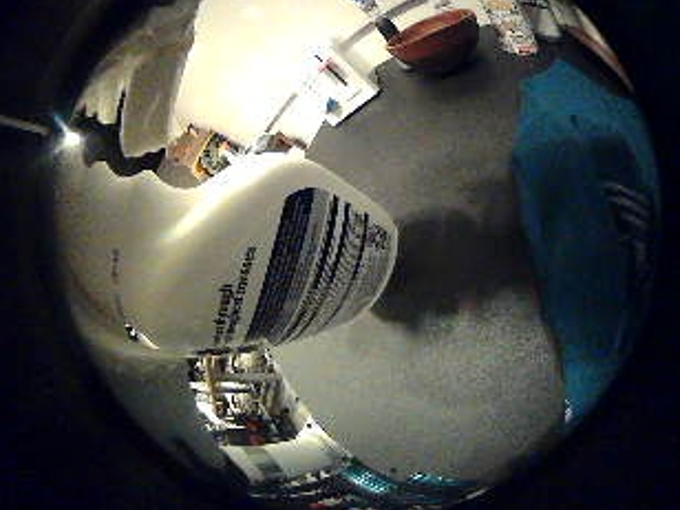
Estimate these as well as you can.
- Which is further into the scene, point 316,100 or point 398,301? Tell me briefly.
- That's point 316,100.
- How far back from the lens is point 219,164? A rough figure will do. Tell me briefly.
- 92 cm or so.
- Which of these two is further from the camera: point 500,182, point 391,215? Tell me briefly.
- Point 391,215 is further.
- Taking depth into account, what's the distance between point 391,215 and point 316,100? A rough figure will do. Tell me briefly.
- 38 cm
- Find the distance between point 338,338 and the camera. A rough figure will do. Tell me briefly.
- Around 20 cm.
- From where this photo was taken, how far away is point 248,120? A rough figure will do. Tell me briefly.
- The camera is 98 cm from point 248,120.
